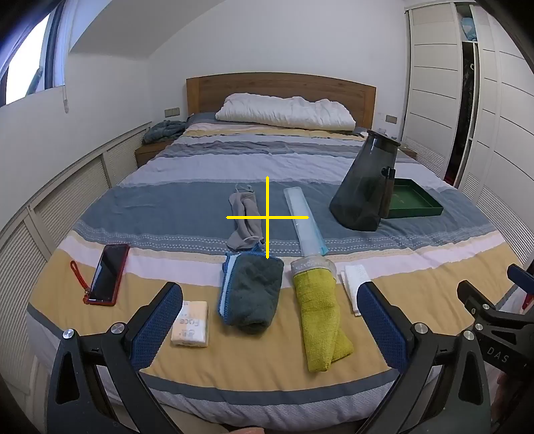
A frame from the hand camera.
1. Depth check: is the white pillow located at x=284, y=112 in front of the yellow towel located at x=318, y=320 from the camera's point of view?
no
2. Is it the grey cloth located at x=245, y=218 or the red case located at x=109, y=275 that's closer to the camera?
the red case
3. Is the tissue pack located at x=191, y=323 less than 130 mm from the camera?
no
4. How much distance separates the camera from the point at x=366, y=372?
208 mm
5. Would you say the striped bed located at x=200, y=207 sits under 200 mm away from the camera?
no
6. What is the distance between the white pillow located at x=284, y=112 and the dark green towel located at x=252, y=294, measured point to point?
1397 mm
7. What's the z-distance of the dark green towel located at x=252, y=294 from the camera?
277 mm
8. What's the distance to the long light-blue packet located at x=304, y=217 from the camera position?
463 mm
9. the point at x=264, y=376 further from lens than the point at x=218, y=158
no
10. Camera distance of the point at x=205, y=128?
1310 mm
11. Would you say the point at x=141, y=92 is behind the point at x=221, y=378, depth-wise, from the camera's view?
yes
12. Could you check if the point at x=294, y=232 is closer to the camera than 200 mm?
no
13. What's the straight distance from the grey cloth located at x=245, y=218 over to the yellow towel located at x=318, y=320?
275 mm
